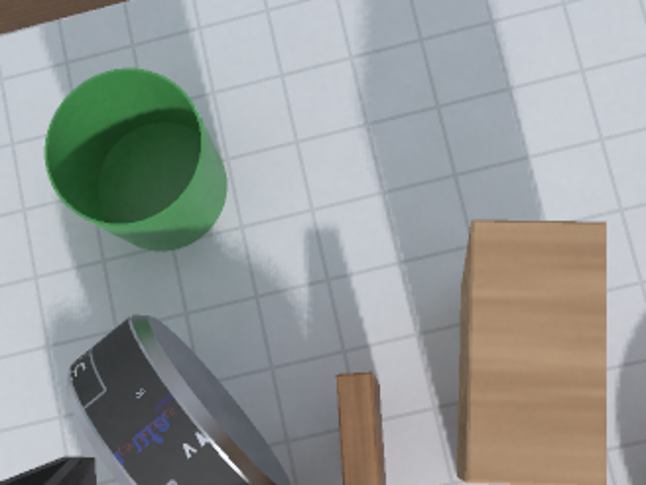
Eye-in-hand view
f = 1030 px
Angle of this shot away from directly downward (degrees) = 14
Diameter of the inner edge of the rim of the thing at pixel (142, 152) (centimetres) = 6
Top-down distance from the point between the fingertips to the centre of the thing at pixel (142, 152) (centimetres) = 15
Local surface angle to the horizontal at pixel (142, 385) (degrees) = 17
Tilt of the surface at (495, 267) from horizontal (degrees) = 0
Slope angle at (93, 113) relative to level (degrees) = 87
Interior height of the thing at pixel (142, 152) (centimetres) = 5
